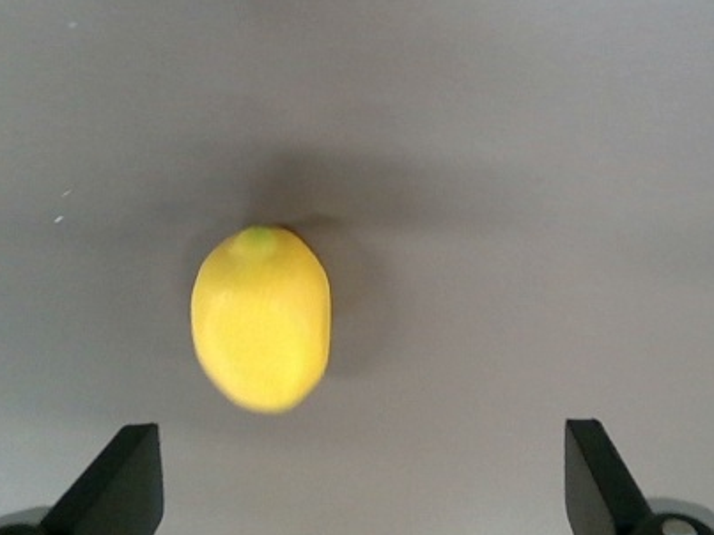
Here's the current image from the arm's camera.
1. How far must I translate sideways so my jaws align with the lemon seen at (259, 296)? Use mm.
53 millimetres left
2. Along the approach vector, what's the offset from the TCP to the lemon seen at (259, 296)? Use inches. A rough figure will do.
5 inches
